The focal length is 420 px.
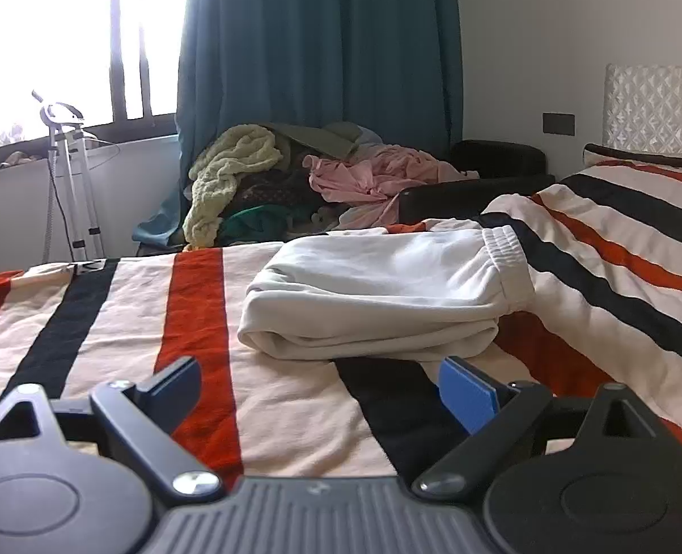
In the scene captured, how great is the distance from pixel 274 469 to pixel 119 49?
1.95 meters

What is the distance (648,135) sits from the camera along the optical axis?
3.209 feet

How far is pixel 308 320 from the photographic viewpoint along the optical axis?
0.40 metres

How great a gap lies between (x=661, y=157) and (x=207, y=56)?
1654mm

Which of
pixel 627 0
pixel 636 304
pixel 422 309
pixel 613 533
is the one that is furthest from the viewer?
pixel 627 0

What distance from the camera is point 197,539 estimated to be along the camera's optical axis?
0.04m

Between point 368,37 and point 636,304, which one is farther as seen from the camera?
point 368,37

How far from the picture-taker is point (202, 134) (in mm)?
1573

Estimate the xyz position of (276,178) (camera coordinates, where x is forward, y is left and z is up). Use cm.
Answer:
(143.2, 22.2, 34.1)

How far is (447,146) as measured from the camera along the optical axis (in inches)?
77.73

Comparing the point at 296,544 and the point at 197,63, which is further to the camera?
the point at 197,63

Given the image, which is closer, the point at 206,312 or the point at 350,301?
the point at 350,301

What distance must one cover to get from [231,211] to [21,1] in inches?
62.19

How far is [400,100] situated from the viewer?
1.84 m

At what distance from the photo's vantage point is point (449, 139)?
6.463 ft

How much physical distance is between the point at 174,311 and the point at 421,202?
0.89 m

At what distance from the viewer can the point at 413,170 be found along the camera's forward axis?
1446mm

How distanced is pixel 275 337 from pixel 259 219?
94.6 cm

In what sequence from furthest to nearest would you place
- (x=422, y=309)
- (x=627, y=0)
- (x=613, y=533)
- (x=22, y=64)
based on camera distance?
1. (x=22, y=64)
2. (x=627, y=0)
3. (x=422, y=309)
4. (x=613, y=533)

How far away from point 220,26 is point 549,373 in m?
1.71

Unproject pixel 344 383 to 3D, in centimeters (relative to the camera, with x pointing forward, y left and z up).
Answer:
(40.1, -0.4, -10.3)

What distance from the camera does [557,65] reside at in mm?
1323

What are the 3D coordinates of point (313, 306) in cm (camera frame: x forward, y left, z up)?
(39.3, 2.6, -2.7)
